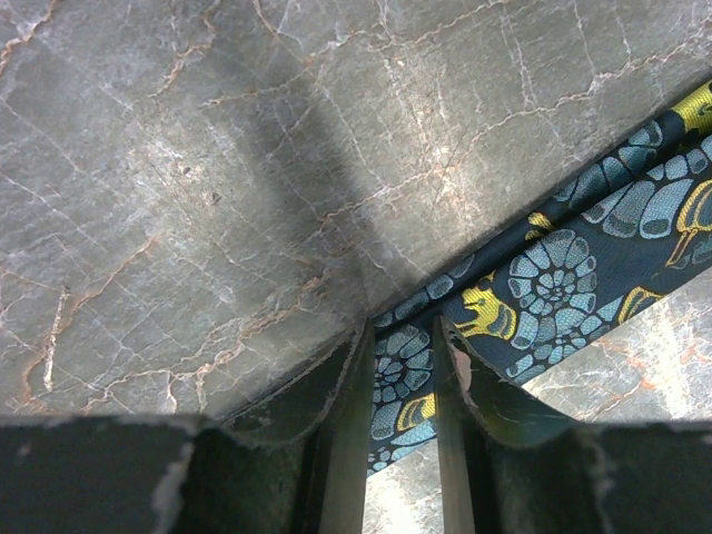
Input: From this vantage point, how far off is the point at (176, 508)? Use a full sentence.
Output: From where the picture was taken, the point at (176, 508) is about 3.2 cm away.
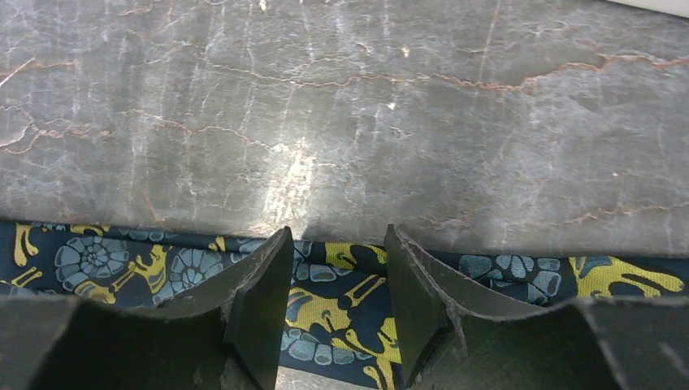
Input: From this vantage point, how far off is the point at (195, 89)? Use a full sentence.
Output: From where the picture was taken, the point at (195, 89) is about 17.6 cm away.
